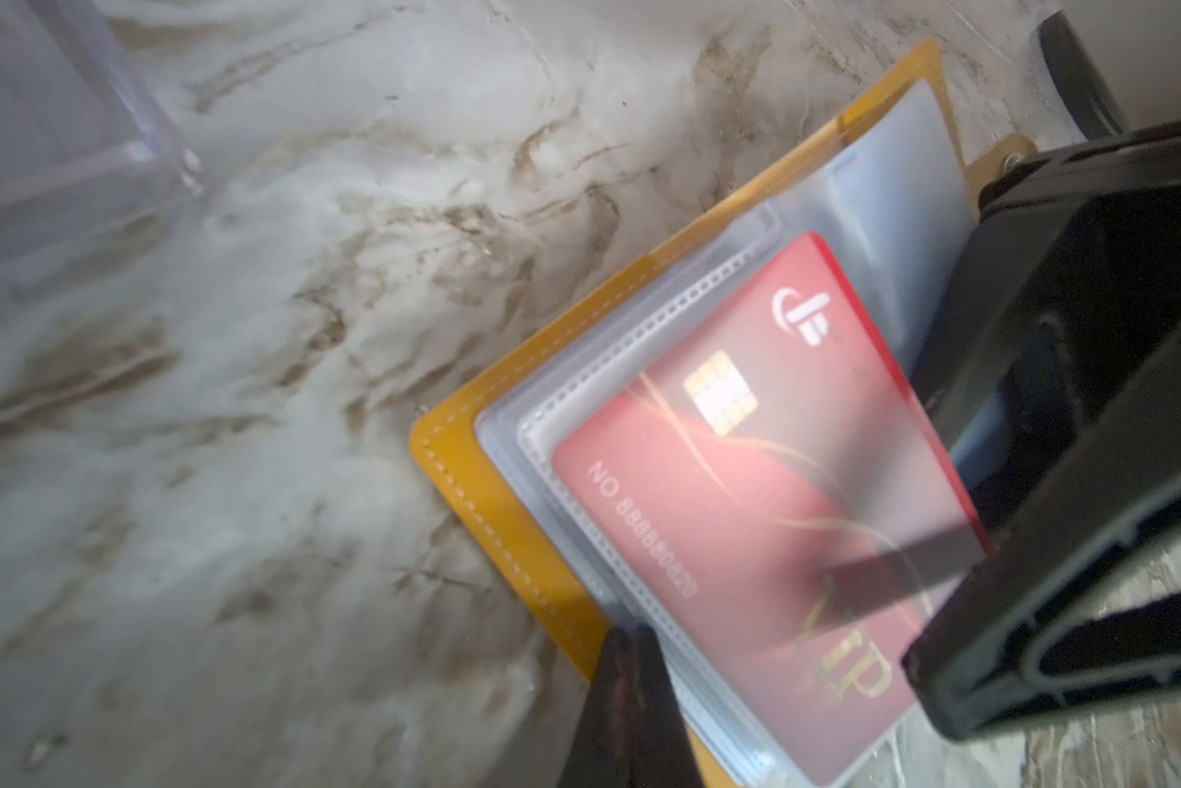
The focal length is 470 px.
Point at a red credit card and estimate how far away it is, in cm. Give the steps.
Location: (760, 472)
Opposite edges: (678, 625), (925, 418)
Apparent size = √((925 - 678)² + (625 - 418)²) = 322 px
Actual size ≈ 5.6 cm
Depth = focal length × actual size / apparent size = 470 × 5.6 / 322 = 8.2 cm
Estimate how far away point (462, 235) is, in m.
0.108
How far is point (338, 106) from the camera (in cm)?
10.3
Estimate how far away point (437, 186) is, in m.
0.108
